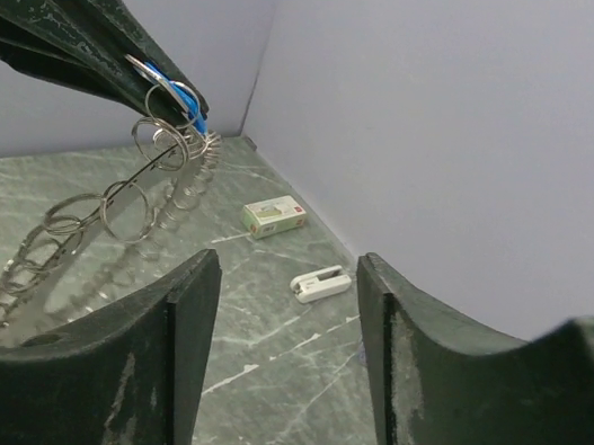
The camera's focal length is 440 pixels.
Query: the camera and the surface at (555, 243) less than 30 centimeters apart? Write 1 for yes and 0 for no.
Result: 0
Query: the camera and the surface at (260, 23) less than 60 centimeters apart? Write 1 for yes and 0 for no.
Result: 0
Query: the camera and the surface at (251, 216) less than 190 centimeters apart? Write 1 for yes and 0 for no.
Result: 1
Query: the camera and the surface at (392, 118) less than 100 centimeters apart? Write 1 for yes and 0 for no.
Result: 1
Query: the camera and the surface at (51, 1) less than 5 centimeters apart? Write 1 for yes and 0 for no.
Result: 0
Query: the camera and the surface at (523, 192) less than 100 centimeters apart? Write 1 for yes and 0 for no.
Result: 1
